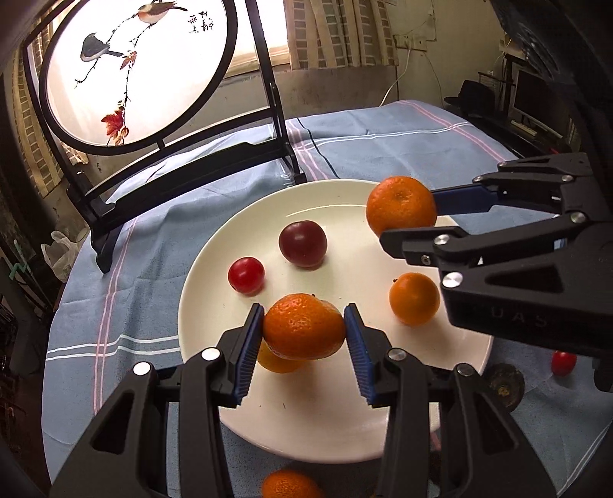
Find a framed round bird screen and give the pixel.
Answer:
[134, 69]

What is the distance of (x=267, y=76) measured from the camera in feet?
0.797

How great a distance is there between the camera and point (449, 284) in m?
0.063

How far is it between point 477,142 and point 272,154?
398 mm

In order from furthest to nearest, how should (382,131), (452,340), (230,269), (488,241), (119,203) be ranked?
1. (382,131)
2. (119,203)
3. (230,269)
4. (452,340)
5. (488,241)

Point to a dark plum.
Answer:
[303,243]

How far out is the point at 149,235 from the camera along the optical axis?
11.86 inches

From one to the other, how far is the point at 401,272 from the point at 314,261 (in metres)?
0.079

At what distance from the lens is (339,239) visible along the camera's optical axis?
0.760ft

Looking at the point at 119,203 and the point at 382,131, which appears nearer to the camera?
the point at 119,203

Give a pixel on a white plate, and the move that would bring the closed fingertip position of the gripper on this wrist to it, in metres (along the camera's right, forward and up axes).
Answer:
(314, 421), offset (0.008, -0.005, -0.077)

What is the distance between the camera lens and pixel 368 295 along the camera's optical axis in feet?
0.615

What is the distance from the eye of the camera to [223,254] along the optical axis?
0.220 m

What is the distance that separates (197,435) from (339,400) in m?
0.122

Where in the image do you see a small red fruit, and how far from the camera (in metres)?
(246,275), 0.190 metres

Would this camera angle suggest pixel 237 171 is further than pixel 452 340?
Yes

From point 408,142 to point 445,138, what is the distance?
9.2cm

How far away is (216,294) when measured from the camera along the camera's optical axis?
0.657 feet

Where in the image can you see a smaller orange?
[278,362]

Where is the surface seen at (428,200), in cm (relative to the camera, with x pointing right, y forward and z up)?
(7.4, 12.2, 3.0)

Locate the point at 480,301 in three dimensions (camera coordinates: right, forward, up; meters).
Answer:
(0.050, 0.052, -0.014)

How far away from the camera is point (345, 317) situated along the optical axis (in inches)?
4.54

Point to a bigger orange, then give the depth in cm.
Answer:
[400, 205], 12.3 cm
